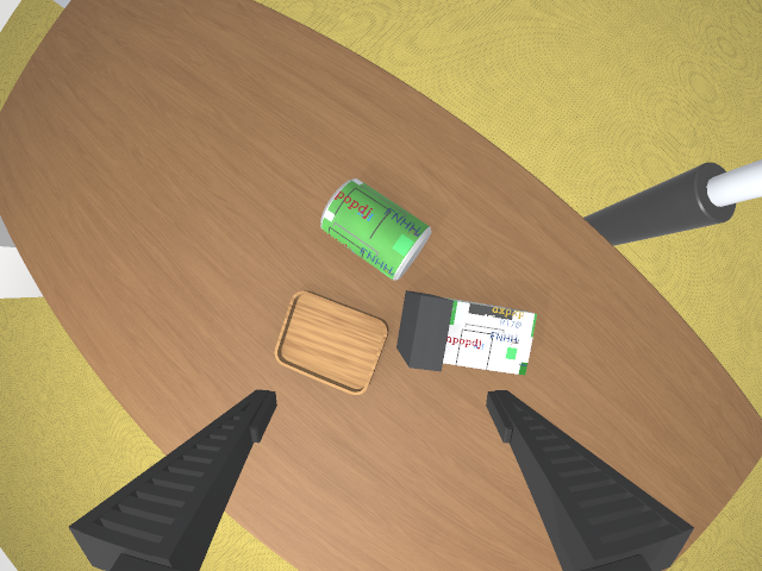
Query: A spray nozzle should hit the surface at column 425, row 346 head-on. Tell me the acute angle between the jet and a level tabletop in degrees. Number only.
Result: 77
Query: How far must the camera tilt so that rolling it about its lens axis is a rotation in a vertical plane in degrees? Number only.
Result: 83
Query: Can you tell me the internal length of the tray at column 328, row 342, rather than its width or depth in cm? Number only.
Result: 12.0
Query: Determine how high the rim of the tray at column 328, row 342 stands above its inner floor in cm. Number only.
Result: 1.5
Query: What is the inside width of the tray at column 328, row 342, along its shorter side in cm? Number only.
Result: 9.3
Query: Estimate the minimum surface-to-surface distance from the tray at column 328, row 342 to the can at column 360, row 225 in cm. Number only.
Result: 5.2
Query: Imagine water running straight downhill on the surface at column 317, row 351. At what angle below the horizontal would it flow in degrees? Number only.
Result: 0
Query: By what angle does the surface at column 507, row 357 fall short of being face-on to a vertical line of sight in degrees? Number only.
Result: 0
